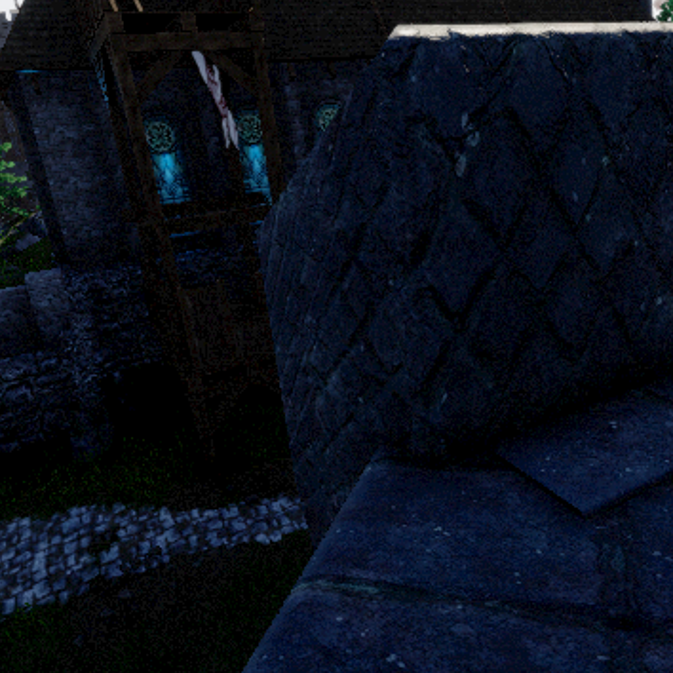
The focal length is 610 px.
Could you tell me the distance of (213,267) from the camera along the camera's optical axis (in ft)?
71.6

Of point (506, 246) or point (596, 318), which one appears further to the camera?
point (596, 318)

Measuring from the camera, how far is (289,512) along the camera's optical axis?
611 inches

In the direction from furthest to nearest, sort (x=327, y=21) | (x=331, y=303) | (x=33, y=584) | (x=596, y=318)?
(x=327, y=21) > (x=33, y=584) > (x=331, y=303) > (x=596, y=318)

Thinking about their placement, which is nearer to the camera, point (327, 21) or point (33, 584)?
point (33, 584)

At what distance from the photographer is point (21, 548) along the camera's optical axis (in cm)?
1525

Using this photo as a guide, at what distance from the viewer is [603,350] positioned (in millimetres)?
1639

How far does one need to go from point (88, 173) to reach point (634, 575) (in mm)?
21461

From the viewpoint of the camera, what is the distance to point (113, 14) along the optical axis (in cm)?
1299

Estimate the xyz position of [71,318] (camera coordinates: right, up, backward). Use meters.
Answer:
(-8.07, 0.54, -19.99)

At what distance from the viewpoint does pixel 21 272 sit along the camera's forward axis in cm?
2351

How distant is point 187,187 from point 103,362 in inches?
252

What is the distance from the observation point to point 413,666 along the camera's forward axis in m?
0.98

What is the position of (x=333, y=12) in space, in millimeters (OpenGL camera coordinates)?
(5, 11599, -22115)

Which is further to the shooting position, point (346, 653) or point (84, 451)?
point (84, 451)

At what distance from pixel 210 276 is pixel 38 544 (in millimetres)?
9916

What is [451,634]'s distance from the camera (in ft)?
3.36

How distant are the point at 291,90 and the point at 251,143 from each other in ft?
7.48

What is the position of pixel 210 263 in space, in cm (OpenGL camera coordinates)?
(-423, 251, -2170)

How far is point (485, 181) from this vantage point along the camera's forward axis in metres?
1.34

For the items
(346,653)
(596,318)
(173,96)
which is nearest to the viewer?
(346,653)

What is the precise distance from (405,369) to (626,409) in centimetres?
68

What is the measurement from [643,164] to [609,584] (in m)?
1.06
